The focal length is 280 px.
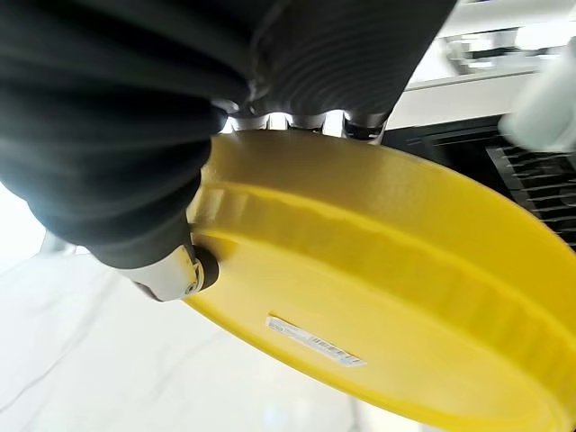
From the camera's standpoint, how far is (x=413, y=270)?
0.071 metres

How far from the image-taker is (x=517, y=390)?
4.18 inches

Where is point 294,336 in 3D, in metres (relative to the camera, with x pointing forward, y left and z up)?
(0.170, -0.012, -0.063)

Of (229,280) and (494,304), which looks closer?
(494,304)

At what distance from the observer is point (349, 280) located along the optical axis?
71 millimetres

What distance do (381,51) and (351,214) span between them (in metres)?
0.038

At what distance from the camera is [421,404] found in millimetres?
180

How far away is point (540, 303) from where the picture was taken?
0.072 meters

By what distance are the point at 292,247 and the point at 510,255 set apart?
2.22 inches

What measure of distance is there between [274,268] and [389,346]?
67 millimetres

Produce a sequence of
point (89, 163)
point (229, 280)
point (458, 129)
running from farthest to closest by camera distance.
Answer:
point (458, 129) > point (229, 280) > point (89, 163)

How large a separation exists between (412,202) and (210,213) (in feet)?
0.193

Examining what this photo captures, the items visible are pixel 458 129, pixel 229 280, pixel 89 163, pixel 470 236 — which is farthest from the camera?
pixel 458 129

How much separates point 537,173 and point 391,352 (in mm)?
501

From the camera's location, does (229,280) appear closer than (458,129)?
Yes

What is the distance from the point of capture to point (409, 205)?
7.6cm

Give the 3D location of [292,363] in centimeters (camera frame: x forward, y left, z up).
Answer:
(23.2, -1.5, -10.8)

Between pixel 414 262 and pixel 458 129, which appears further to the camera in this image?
pixel 458 129

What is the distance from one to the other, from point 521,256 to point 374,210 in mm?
40

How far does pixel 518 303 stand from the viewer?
70 mm

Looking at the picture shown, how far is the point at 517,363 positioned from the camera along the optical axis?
70 millimetres

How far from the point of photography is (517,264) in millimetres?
73

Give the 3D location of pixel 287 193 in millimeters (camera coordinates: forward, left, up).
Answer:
(80, -4, 11)
